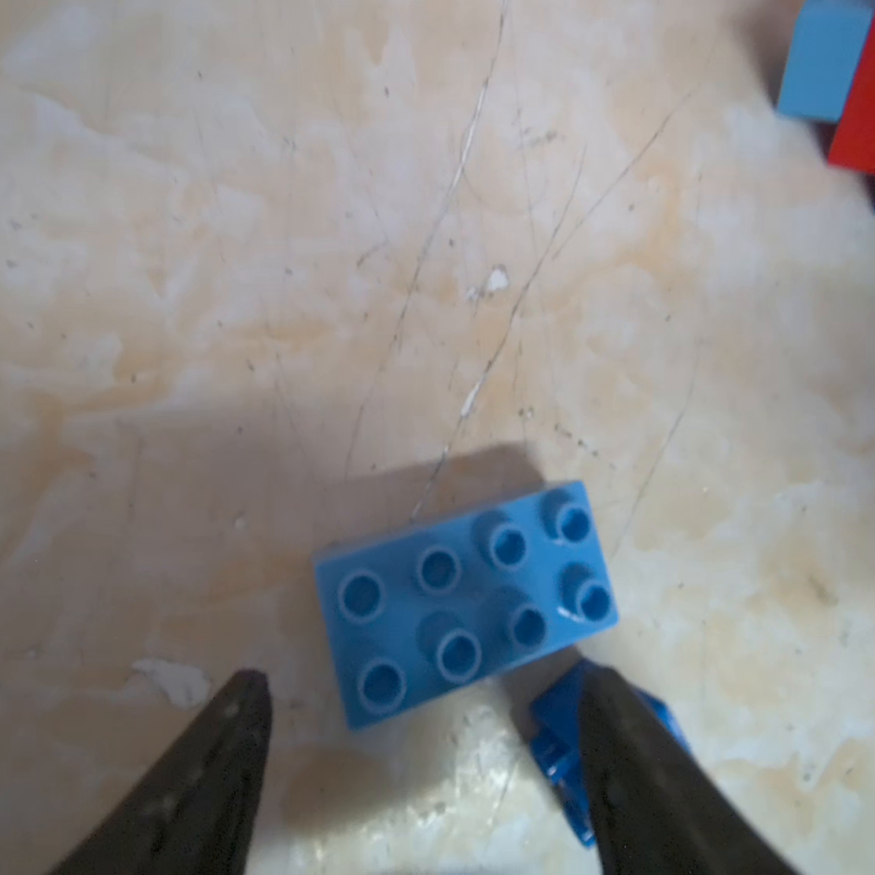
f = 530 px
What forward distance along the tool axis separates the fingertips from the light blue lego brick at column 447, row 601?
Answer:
1.9 centimetres
